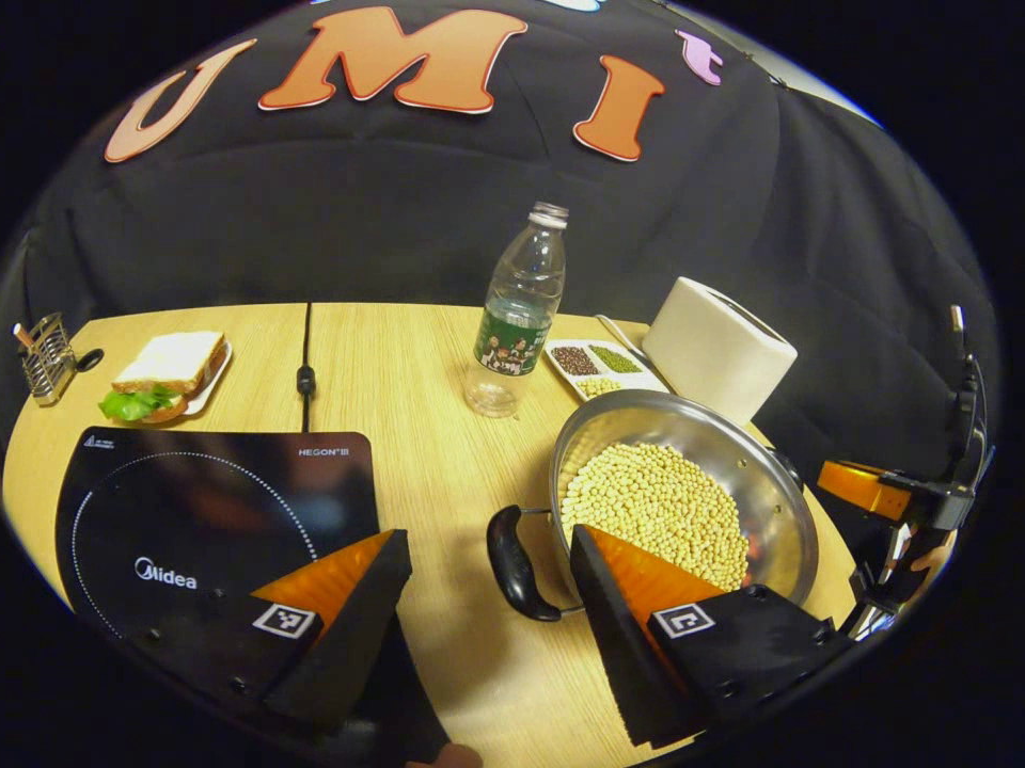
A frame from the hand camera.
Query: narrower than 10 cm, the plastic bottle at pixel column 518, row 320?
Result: Yes.
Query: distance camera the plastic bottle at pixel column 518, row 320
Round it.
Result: 28 cm.
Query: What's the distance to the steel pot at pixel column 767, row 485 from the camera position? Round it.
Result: 25 cm.
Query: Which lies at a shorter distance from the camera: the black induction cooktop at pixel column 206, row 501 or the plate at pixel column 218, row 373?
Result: The black induction cooktop.
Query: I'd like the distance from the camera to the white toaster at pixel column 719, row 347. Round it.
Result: 37 cm.
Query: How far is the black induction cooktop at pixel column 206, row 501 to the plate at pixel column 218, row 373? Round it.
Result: 20 cm.
